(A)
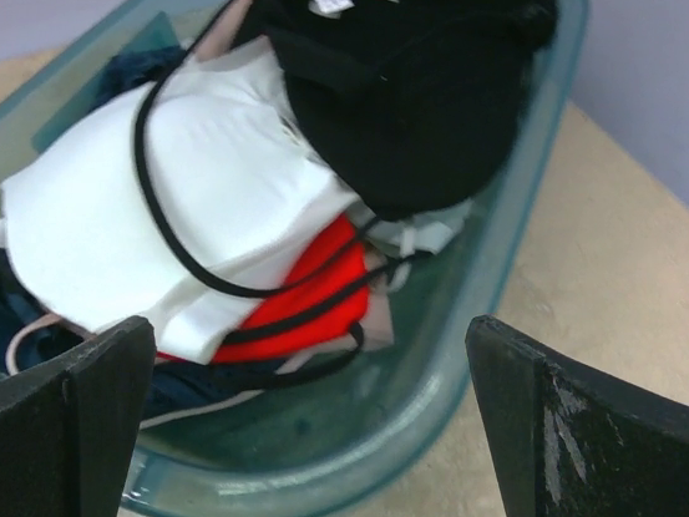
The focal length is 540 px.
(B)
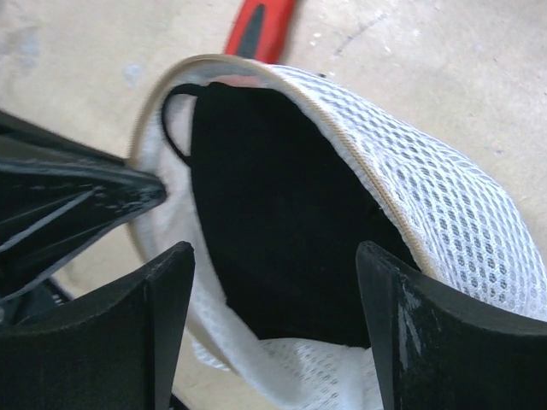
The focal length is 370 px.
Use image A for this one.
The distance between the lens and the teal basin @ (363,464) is 5.9 inches.
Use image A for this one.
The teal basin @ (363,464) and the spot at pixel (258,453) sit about 3.9 inches from each other.
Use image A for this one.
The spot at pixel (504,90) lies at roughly 10.5 inches from the camera.
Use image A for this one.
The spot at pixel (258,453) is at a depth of 9.2 inches.
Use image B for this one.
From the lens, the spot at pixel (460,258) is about 4.6 inches away.
